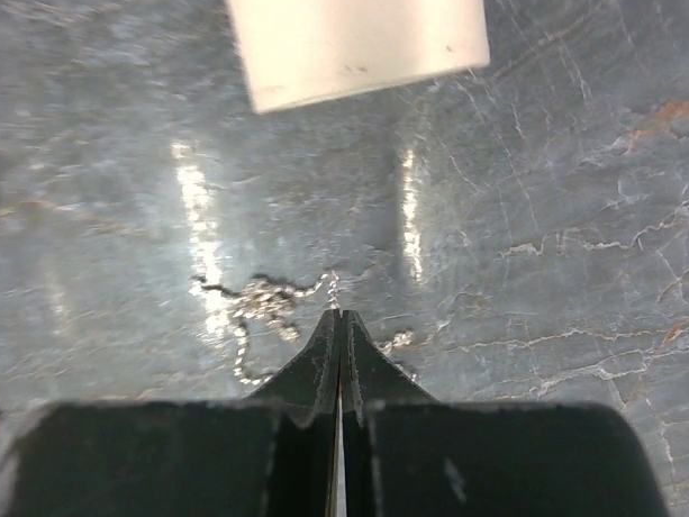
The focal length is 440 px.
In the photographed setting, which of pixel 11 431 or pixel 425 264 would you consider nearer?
pixel 425 264

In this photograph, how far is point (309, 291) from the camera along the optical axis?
175 millimetres

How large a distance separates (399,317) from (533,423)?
5.73 inches

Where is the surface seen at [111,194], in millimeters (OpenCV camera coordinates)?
(-87, -24, 163)

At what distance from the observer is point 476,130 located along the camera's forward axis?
0.154 m

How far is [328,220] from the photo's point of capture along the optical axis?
0.542 feet

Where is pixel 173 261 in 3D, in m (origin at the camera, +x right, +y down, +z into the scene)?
(-0.067, 0.001, 0.171)

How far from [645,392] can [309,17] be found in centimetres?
19.9

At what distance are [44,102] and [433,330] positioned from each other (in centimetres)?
16.7

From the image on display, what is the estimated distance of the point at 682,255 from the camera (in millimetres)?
167

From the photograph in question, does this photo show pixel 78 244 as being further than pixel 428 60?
Yes

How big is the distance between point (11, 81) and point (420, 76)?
0.458 feet

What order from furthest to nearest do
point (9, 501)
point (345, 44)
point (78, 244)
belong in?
point (78, 244) → point (345, 44) → point (9, 501)

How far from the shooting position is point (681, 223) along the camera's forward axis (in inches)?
6.43

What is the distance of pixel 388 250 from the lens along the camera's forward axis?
16.8 cm

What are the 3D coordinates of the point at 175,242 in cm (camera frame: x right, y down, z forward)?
(-6.5, -0.6, 16.9)

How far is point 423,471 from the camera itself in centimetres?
3.1

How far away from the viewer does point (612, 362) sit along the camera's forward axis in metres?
0.183

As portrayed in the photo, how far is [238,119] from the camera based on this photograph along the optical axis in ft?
0.505

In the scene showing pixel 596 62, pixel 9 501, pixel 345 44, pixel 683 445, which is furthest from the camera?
pixel 683 445

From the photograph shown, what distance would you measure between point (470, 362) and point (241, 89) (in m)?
0.139

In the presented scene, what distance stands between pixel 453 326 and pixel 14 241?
176 millimetres
